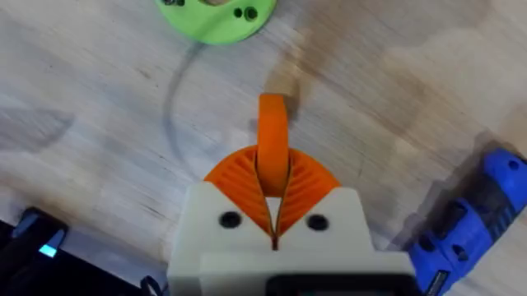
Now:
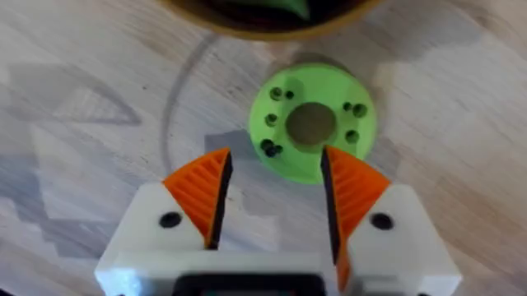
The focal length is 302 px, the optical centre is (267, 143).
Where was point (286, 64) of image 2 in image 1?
out of view
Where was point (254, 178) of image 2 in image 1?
[171, 47]
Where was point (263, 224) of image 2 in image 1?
[186, 102]
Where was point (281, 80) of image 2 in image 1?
out of view
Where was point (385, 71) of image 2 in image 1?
out of view
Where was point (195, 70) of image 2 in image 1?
out of view
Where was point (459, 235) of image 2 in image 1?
[387, 112]
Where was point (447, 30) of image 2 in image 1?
out of view
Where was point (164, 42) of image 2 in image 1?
out of view
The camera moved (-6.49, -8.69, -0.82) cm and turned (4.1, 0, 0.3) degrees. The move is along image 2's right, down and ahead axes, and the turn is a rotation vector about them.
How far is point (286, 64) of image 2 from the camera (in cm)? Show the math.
Match in image 1: out of view, so can't triangulate
Depth ≈ 21.9 cm
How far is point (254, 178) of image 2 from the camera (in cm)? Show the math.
Match in image 1: (171, 47)
Lens distortion: small
With the camera's turn undone = (171, 47) rotated by (-4.1, 0, -0.3) degrees = (172, 71)
Shift in y = 71 − 178 = -107 px
Pixels from centre = 71 − 143 = -72 px
Depth = (focal length × move down − pixels from centre × move ahead) ÷ shift = (302 × (-8.69) − (-72) × (-0.82)) ÷ (-107) = (-2624.38 − 59.04) ÷ (-107) = -2683.42 ÷ (-107) = 25.1 cm
